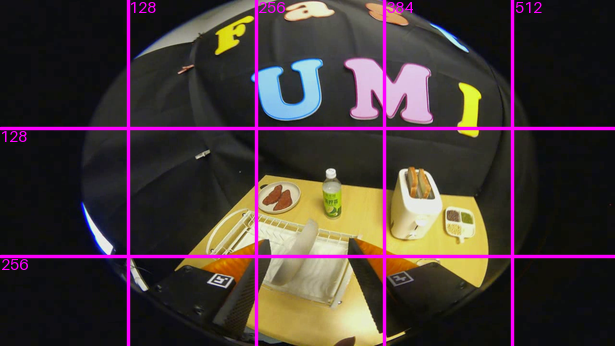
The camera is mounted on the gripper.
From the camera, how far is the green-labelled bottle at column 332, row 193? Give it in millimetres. 473 millimeters.
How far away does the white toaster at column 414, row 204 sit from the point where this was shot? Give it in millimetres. It's 347 millimeters away.
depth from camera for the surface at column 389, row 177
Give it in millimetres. It's roughly 691 millimeters from the lens.
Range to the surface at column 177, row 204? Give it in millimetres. That's 670 millimeters.
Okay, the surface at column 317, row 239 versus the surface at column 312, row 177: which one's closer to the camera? The surface at column 317, row 239 is closest.
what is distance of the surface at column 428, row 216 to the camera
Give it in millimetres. Looks like 319 millimeters.
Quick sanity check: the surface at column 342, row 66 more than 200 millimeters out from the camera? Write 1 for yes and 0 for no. 1
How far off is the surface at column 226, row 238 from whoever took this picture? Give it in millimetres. I'd say 435 millimeters.
